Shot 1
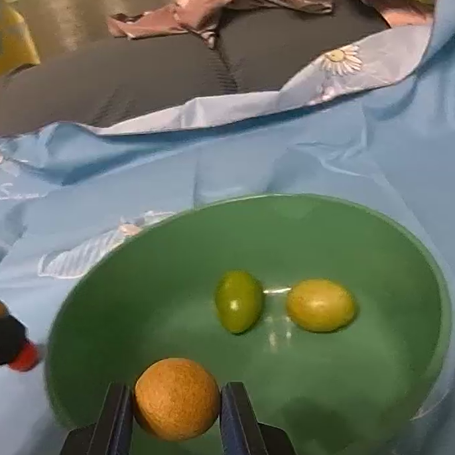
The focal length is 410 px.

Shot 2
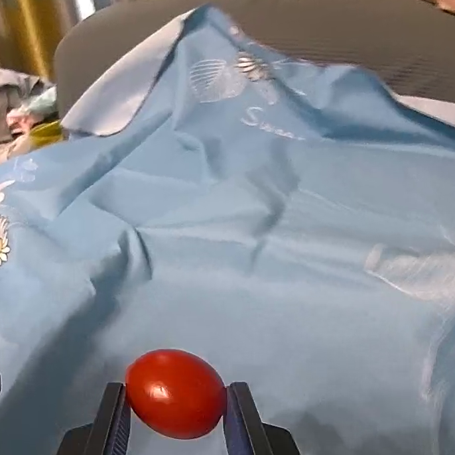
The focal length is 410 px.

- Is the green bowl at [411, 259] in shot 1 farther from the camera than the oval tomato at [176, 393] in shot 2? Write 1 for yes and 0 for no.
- 1
